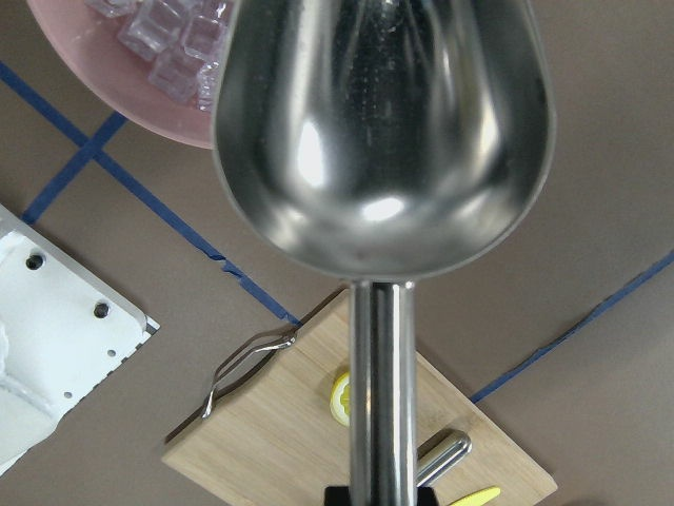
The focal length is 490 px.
the point at (x=502, y=38) further from lens than the point at (x=68, y=117)
(yes/no)
No.
the point at (x=124, y=395) further from lens than the point at (x=519, y=172)
(yes/no)
Yes.
the point at (x=282, y=187) further from lens than the point at (x=561, y=224)
(yes/no)
No.
How far does the point at (x=91, y=231) sit from the point at (x=282, y=187)? No need to be exact. Reply in plain English.
That's roughly 31 cm.
How far back from the lens is the point at (x=91, y=231)? No need to be exact. Reply in plain English.
I'd estimate 37 cm.
